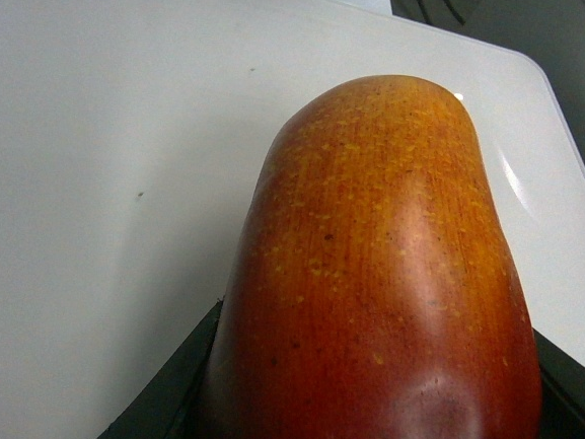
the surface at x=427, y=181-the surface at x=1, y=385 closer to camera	the surface at x=427, y=181
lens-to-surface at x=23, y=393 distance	10cm
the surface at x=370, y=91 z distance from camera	8cm
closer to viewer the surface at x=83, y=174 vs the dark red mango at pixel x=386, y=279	the dark red mango at pixel x=386, y=279
